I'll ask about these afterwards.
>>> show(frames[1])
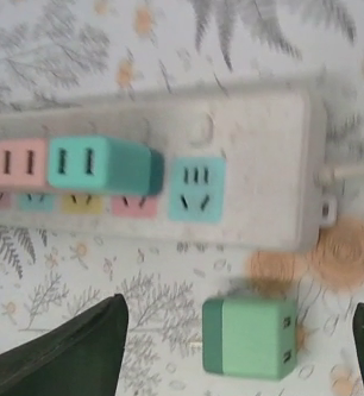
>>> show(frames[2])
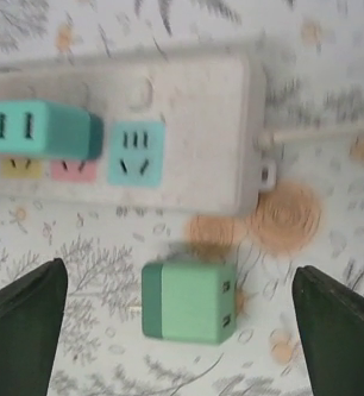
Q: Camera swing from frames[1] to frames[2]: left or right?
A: Right
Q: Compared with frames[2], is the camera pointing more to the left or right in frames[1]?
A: Left
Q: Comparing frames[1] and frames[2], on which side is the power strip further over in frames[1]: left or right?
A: Right
